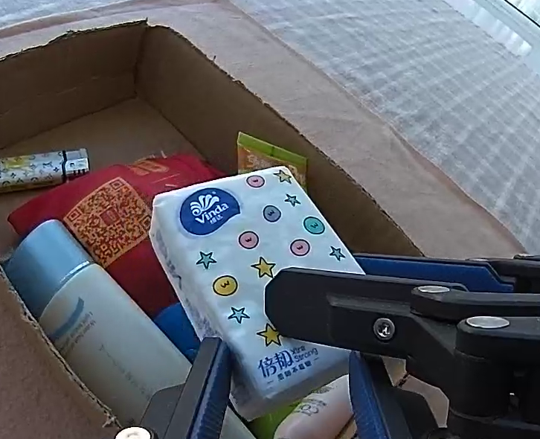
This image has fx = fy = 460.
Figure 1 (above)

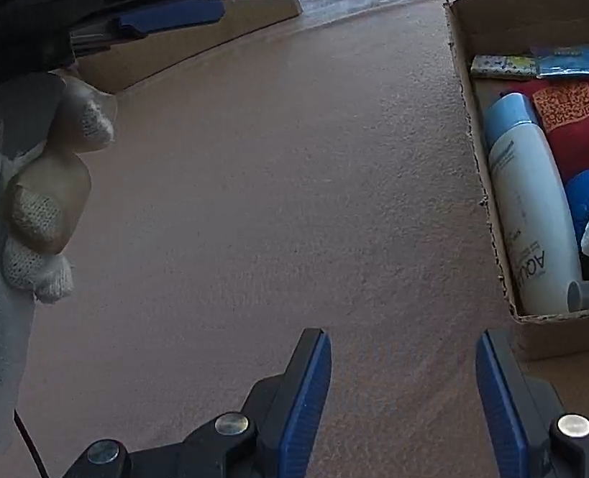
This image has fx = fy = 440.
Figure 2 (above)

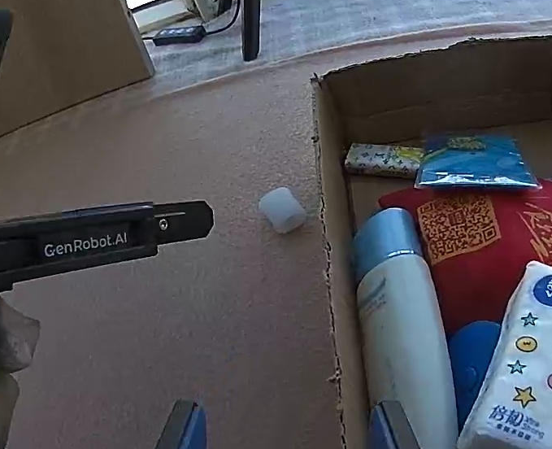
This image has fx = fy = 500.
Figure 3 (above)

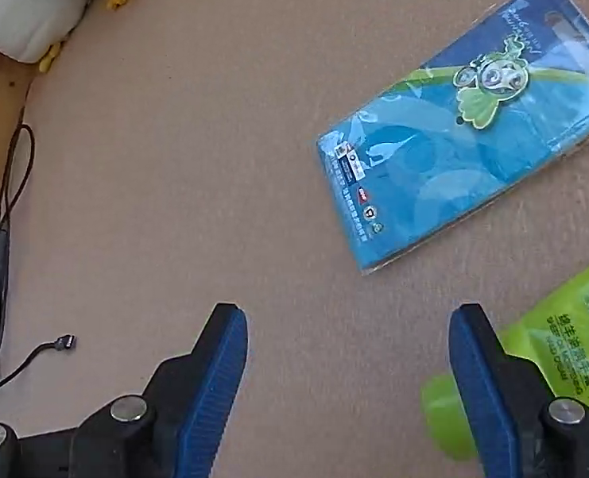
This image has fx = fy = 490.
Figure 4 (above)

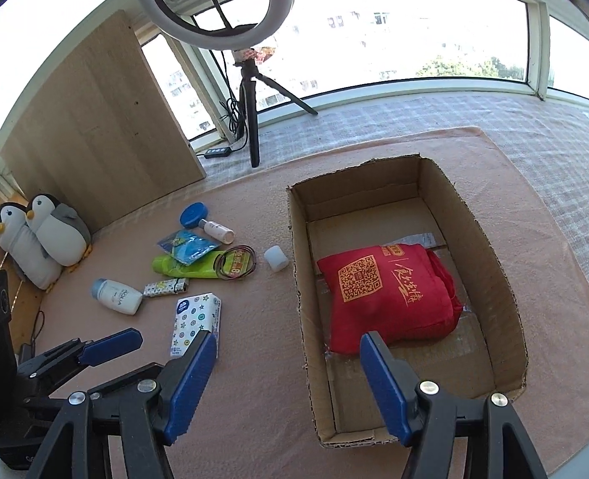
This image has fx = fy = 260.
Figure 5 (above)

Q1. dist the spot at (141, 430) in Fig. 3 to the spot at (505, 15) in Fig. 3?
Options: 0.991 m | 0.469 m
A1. 0.469 m

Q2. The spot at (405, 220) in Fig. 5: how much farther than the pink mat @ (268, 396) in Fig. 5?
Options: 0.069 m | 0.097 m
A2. 0.069 m

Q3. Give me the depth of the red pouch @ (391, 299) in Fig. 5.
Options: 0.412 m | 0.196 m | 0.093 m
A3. 0.196 m

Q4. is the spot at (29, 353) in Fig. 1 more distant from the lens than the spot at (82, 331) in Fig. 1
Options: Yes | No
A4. Yes

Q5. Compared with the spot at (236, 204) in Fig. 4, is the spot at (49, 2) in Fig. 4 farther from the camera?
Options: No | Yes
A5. Yes

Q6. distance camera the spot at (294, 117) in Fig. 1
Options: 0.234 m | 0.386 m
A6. 0.386 m

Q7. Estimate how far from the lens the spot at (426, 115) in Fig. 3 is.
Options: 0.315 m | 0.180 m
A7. 0.315 m

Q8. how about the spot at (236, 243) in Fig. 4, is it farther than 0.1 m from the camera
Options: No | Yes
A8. Yes

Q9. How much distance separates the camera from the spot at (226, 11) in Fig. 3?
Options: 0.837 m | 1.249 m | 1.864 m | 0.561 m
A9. 0.561 m

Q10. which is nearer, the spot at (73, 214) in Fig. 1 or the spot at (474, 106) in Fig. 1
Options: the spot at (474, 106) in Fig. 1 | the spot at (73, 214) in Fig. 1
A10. the spot at (73, 214) in Fig. 1

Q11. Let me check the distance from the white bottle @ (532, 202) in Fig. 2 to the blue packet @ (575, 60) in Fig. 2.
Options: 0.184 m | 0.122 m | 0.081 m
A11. 0.122 m

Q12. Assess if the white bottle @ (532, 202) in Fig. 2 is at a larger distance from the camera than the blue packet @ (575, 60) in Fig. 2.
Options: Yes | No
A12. No

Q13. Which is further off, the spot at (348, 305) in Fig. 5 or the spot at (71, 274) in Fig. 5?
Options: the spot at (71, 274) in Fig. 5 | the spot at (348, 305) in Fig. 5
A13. the spot at (71, 274) in Fig. 5

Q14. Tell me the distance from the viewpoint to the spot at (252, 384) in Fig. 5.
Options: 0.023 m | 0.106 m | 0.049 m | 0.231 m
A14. 0.231 m

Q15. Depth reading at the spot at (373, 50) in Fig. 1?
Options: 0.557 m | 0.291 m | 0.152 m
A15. 0.557 m

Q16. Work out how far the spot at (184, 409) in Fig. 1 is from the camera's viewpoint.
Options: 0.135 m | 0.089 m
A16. 0.089 m

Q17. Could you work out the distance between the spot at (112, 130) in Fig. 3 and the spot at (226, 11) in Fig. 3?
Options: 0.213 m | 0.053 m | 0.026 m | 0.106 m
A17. 0.213 m

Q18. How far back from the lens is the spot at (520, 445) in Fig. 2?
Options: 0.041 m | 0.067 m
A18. 0.067 m

